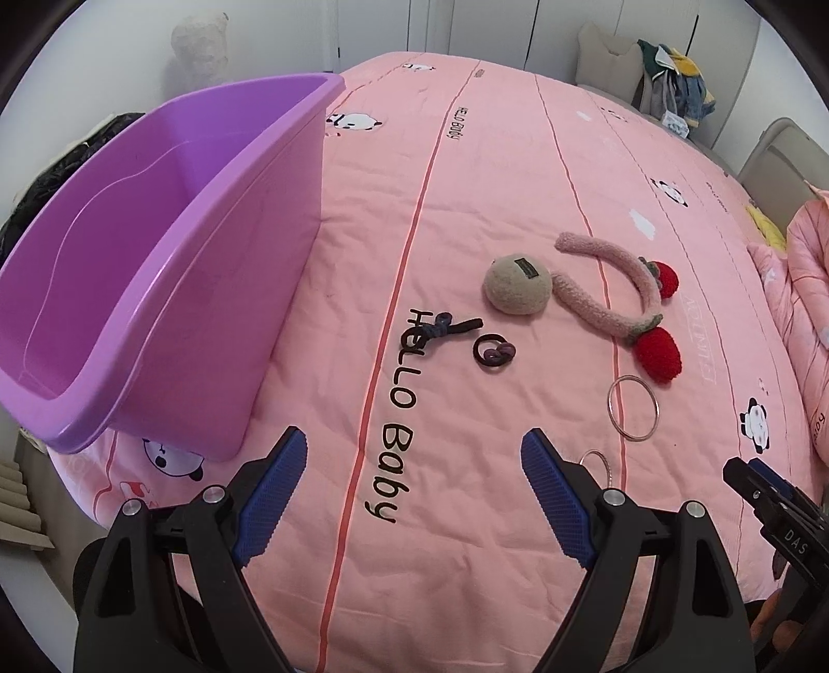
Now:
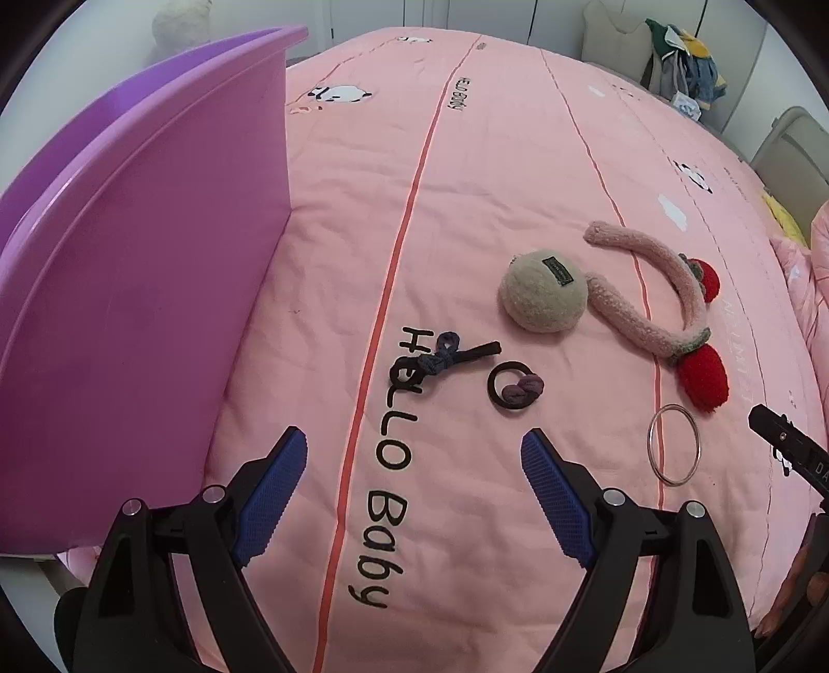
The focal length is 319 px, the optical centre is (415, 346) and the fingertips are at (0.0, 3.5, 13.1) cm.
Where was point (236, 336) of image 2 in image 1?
[281, 313]
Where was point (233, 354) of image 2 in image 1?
[278, 326]
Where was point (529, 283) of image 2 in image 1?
[504, 276]
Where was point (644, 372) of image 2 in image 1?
[603, 348]
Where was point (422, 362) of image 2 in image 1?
[426, 329]
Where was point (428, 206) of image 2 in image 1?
[428, 220]
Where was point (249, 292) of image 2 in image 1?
[291, 281]
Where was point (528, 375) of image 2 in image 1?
[503, 343]
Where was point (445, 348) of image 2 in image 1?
[441, 322]
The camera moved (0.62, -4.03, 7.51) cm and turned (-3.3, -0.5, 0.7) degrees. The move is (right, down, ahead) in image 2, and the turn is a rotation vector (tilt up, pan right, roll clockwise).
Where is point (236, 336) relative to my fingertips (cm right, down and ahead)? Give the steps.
Match in image 1: (281, 313)
Lens distortion: too large to triangulate
Depth by eye ≈ 20.3 cm
Right of the camera ≈ -12.8 cm
Down from the camera ≈ -0.7 cm
From the fingertips = (right, down, depth) - fingertips = (-12.8, -0.7, 20.3) - (0.0, 3.5, 13.1) = (-12.8, -4.2, 7.2) cm
Between the fingers? no
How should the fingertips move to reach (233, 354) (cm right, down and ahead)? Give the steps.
Match in image 1: (278, 326)
Lens distortion: too large to triangulate
Depth by eye ≈ 20.2 cm
Right of the camera ≈ -13.0 cm
Down from the camera ≈ 0.5 cm
From the fingertips = (right, down, depth) - fingertips = (-13.0, 0.5, 20.2) - (0.0, 3.5, 13.1) = (-13.0, -3.0, 7.1) cm
Between the fingers? no
